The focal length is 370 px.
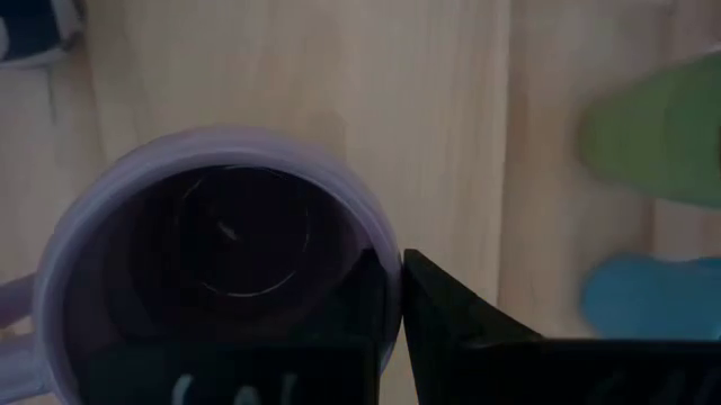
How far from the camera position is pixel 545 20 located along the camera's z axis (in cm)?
25.1

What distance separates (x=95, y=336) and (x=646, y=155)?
273 mm

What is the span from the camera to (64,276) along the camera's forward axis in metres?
0.076

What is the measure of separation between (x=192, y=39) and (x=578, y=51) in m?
0.253

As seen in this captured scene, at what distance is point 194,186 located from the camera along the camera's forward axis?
0.126m

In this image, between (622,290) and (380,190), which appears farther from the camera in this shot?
(622,290)

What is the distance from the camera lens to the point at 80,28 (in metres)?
0.187

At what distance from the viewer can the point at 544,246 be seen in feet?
0.898

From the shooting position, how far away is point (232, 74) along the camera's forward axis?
6.96 inches

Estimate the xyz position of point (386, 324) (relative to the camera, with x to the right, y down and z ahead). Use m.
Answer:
(0.006, 0.029, 0.089)

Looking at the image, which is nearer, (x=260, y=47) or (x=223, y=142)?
(x=223, y=142)

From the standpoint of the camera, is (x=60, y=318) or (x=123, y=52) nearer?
(x=60, y=318)

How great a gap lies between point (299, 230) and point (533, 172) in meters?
0.196

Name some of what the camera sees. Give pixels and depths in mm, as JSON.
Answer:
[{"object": "lavender mug", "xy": [214, 270], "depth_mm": 133}]

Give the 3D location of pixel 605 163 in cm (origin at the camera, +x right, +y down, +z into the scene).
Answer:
(17.1, -3.0, 25.6)

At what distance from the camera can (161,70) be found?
17.2 cm

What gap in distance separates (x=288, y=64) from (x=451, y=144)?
0.096 m

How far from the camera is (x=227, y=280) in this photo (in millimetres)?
134
